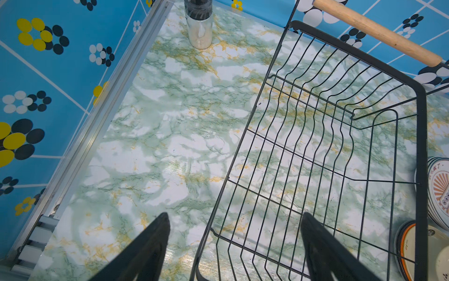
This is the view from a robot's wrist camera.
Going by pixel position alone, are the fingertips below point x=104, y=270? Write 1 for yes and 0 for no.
0.

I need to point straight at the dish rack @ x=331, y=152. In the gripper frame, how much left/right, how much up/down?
Right: 26.0cm, then down: 14.8cm.

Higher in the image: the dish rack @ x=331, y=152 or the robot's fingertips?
The dish rack @ x=331, y=152.

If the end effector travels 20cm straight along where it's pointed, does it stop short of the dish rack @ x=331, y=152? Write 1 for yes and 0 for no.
1

